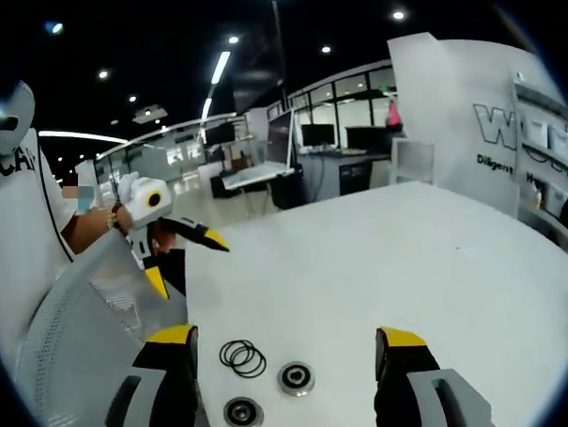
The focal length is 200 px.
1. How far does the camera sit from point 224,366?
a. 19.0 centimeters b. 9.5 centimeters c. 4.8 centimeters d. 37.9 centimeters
a. 19.0 centimeters
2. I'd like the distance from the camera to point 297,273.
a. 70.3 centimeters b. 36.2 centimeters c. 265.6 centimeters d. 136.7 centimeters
b. 36.2 centimeters
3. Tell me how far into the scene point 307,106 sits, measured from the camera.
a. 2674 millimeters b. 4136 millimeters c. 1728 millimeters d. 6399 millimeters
b. 4136 millimeters
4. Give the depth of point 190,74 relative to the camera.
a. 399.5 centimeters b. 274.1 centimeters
b. 274.1 centimeters
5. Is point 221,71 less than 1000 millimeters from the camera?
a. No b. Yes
a. No
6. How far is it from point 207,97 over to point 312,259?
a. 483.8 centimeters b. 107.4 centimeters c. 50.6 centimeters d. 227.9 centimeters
a. 483.8 centimeters
